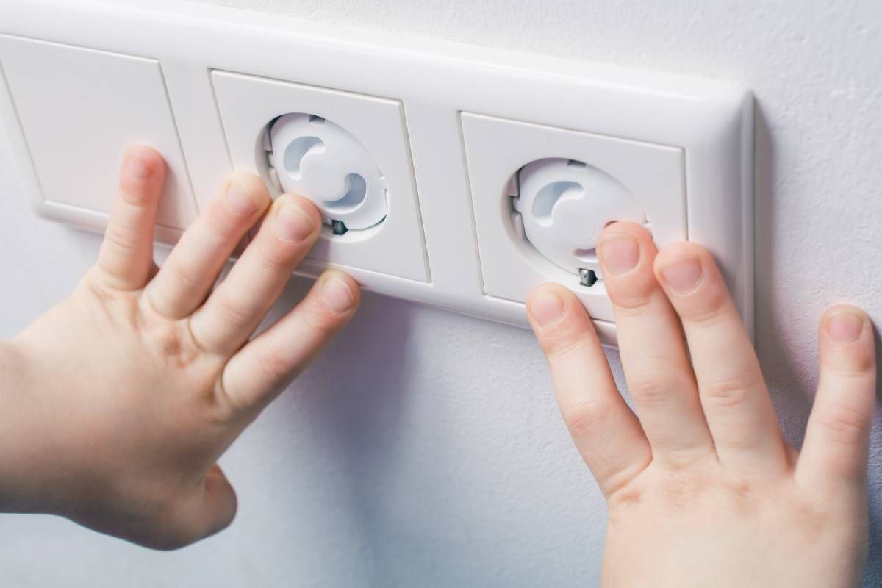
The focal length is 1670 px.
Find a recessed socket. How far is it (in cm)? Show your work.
Pixel: (561, 203)
Opposite edges: (473, 208), (683, 195)
Apparent span = sqrt((683 - 473)^2 + (208 - 195)^2) = 210 px
Real span: about 5.0 cm
Distance from the camera = focal length * real span / apparent span = 1670 * 5.0 / 210 = 39.8 cm
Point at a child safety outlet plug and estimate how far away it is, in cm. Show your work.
Pixel: (327, 171)
Opposite edges: (273, 122), (383, 220)
Apparent span = sqrt((383 - 273)^2 + (220 - 122)^2) = 147 px
Real span: about 3.8 cm
Distance from the camera = focal length * real span / apparent span = 1670 * 3.8 / 147 = 43.2 cm
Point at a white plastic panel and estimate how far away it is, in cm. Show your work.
Pixel: (367, 129)
Opposite edges: (213, 71), (427, 267)
Apparent span = sqrt((427 - 213)^2 + (267 - 71)^2) = 290 px
Real span: about 7.3 cm
Distance from the camera = focal length * real span / apparent span = 1670 * 7.3 / 290 = 42.0 cm
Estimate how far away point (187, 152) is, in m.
0.443
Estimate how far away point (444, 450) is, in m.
0.503
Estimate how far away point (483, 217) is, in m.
0.411
